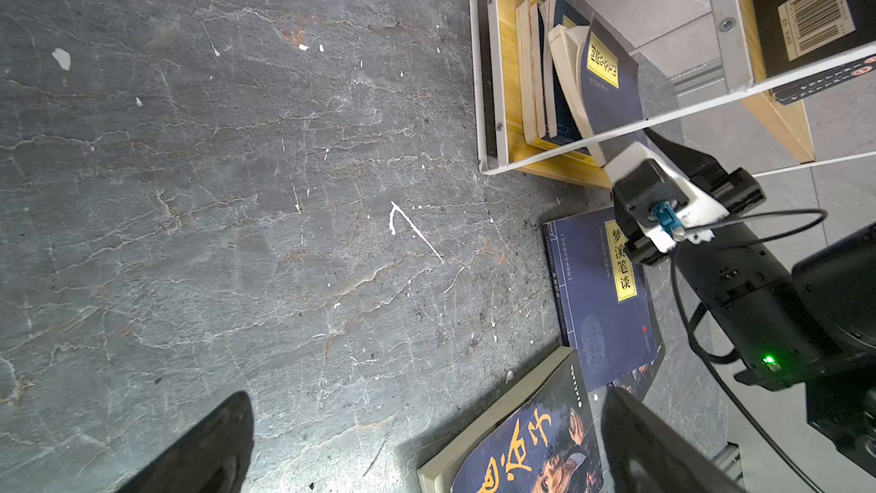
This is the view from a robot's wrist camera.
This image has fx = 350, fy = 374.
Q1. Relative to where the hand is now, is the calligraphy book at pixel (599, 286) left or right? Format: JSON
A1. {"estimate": "right"}

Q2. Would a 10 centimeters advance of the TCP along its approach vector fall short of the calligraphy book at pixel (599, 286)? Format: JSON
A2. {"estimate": true}

